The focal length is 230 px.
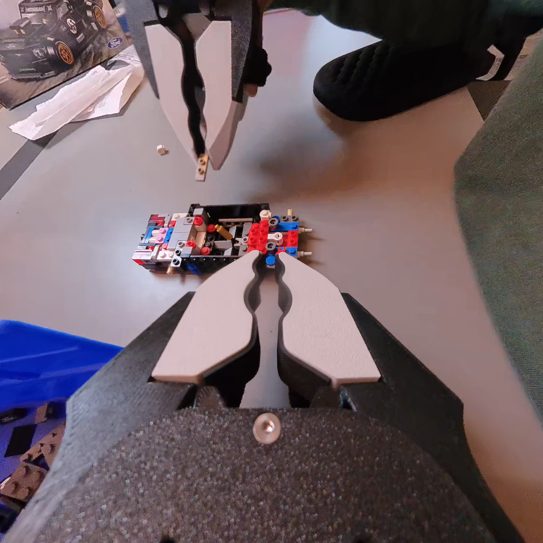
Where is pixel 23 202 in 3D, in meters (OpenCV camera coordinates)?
(-0.306, -0.085, 0.282)

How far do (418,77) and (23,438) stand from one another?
47.0 centimetres

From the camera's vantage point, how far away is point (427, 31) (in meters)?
0.229

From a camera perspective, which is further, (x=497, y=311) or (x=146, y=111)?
(x=146, y=111)

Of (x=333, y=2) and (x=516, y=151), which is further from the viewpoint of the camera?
(x=333, y=2)

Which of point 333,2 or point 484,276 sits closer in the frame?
point 484,276

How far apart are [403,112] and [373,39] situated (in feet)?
0.637

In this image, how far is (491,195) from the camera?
16.2 centimetres

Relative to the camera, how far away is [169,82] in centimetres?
17.0

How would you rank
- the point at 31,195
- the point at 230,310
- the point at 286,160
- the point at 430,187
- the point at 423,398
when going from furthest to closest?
the point at 31,195, the point at 286,160, the point at 430,187, the point at 230,310, the point at 423,398

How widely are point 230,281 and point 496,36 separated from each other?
0.378 m

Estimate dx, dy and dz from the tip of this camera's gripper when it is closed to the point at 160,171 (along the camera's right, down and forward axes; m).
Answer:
(-0.131, -0.110, 0.128)

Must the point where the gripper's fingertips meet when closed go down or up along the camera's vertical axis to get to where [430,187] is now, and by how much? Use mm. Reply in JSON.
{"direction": "up", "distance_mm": 65}

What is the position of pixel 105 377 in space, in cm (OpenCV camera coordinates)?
(-4.5, 2.9, 6.2)

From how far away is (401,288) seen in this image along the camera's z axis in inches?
6.53

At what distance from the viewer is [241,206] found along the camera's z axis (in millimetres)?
196

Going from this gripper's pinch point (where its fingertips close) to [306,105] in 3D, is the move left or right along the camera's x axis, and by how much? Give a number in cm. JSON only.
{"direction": "right", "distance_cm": 4.5}

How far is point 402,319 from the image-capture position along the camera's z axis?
0.512 ft

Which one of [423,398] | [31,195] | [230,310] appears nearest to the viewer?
[423,398]

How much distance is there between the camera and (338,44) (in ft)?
1.159

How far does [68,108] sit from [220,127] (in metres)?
0.335

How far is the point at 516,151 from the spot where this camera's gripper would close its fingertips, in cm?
17.6

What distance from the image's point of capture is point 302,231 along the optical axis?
0.635 feet

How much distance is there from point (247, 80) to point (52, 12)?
50.6cm

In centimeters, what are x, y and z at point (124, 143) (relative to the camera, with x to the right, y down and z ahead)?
(-20.2, -17.6, 31.2)

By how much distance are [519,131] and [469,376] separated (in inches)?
6.30

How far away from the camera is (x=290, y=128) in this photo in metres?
0.273
